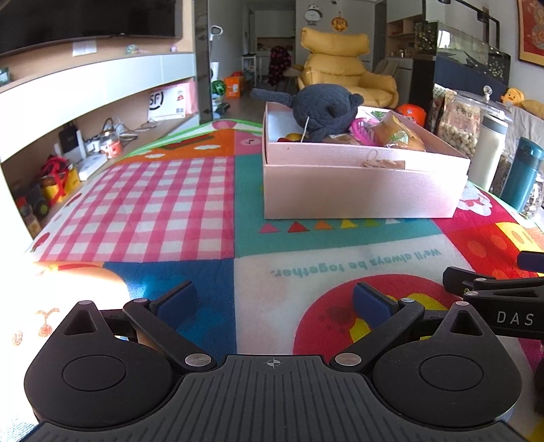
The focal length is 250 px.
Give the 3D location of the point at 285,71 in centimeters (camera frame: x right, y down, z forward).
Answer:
(19.1, -231.2, 333.6)

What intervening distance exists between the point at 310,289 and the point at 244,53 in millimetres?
5698

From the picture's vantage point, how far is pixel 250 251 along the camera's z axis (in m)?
0.189

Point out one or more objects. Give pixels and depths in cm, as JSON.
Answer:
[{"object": "bright play mat", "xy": [177, 197], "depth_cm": 24.9}, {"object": "pink box", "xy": [360, 183], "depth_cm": 19.9}, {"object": "dark blue plush toy", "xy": [323, 108], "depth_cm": 27.1}]

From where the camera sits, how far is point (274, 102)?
0.302 meters

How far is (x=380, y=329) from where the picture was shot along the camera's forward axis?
0.075m

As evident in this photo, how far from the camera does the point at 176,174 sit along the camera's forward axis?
29.4 cm

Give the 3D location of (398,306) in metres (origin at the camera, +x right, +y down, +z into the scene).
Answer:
(0.054, 0.035, 0.096)

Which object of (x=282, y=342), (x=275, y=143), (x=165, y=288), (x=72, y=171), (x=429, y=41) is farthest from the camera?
(x=429, y=41)

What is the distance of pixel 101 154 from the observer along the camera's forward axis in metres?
1.050

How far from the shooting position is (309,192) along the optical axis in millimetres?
204

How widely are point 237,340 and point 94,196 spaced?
24.8 centimetres

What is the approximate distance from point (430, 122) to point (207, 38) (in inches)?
83.28

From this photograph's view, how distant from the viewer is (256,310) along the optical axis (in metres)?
0.147

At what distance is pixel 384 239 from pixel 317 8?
5759 mm

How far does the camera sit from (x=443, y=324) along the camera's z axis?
6.9cm

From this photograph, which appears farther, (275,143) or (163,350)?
(275,143)

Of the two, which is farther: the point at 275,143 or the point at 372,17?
the point at 372,17
